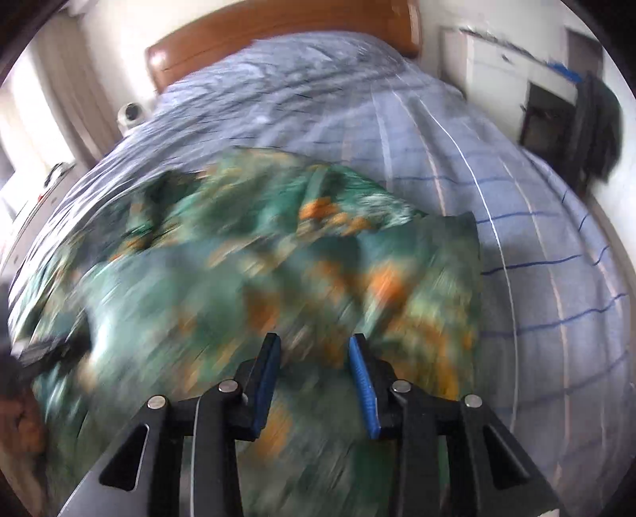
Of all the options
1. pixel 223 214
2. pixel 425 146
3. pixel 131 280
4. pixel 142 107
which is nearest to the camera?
pixel 131 280

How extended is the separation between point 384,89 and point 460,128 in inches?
11.95

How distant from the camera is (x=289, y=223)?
175 mm

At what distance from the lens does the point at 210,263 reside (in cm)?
14.9

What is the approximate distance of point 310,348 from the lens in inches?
4.23

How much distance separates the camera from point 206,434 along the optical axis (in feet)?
0.167

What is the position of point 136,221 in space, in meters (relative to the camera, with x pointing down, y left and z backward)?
(-0.068, 0.221, -0.242)

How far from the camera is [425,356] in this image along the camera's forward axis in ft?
0.305

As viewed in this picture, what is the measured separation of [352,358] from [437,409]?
0.137 ft

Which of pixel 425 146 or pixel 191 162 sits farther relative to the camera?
pixel 191 162

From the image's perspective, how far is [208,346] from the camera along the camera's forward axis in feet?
0.389

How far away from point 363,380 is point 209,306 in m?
0.094

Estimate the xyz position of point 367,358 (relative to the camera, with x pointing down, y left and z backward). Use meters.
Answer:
(0.033, -0.021, -0.090)

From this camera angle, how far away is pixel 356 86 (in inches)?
19.75

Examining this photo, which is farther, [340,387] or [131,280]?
[131,280]

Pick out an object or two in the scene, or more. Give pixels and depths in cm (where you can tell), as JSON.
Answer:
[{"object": "garment", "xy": [238, 278], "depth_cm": 13.7}, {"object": "wooden headboard", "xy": [276, 20]}]

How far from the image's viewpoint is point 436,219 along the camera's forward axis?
0.128m

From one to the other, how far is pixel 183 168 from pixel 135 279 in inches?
11.80
